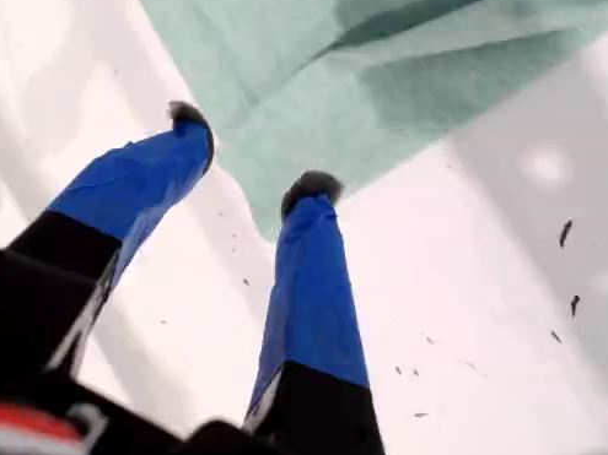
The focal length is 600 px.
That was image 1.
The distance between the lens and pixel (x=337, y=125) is twenty-eight centimetres.
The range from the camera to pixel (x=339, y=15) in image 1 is twenty-six centimetres.
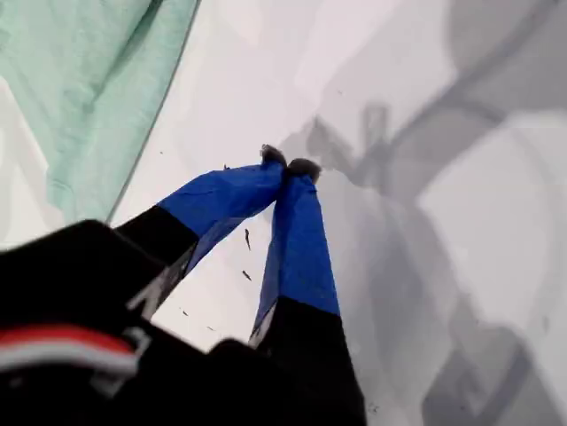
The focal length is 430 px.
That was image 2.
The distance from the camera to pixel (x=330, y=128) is nineteen centimetres.
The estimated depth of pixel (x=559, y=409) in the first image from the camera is twenty-seven centimetres.
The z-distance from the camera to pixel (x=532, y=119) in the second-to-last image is twenty-four centimetres.
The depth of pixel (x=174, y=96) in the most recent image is twenty-five centimetres.
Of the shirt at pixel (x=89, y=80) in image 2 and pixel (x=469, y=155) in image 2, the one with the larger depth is the shirt at pixel (x=89, y=80) in image 2.
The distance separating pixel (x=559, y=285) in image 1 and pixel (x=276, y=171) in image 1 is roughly fourteen centimetres.
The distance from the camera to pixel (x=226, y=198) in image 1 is thirty-four centimetres.
